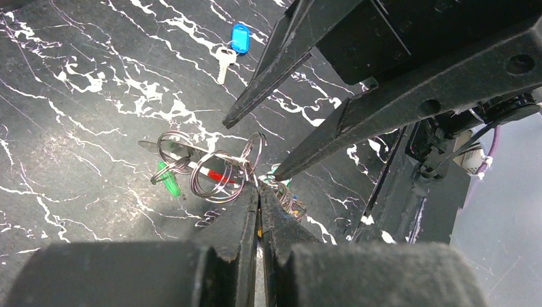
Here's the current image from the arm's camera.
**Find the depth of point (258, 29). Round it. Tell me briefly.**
In camera coordinates, point (258, 29) has a depth of 0.40 metres.

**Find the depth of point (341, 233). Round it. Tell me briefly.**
In camera coordinates, point (341, 233) has a depth of 0.33 metres.

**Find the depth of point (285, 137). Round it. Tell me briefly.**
In camera coordinates, point (285, 137) has a depth of 0.35 metres.

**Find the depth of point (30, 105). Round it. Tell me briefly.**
In camera coordinates, point (30, 105) has a depth of 0.26 metres.

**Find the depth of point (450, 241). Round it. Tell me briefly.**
In camera coordinates, point (450, 241) has a depth of 0.39 metres.

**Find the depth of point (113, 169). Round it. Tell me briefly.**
In camera coordinates, point (113, 169) has a depth of 0.27 metres.

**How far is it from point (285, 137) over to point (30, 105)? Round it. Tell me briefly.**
Point (285, 137) and point (30, 105) are 0.25 metres apart.

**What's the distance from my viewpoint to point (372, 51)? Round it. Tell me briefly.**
In camera coordinates, point (372, 51) has a depth of 0.14 metres.

